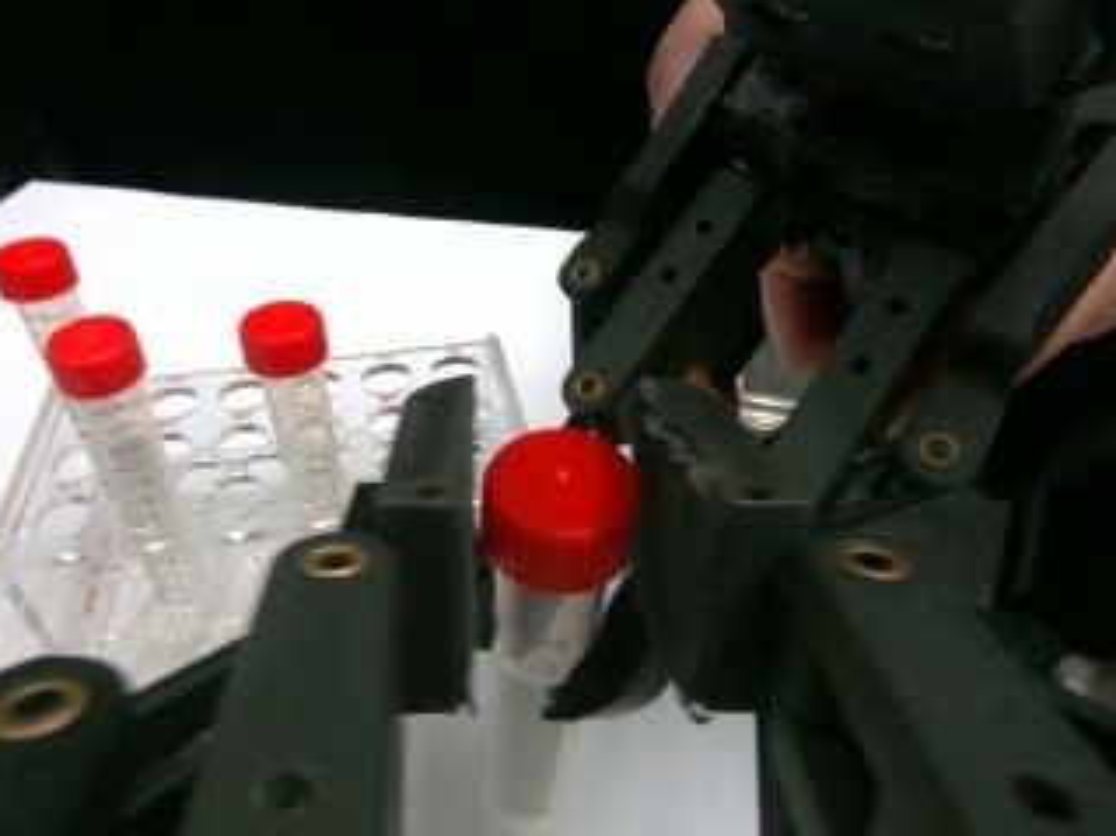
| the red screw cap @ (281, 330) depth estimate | 0.184 m. |
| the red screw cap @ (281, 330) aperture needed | 0.019 m. |
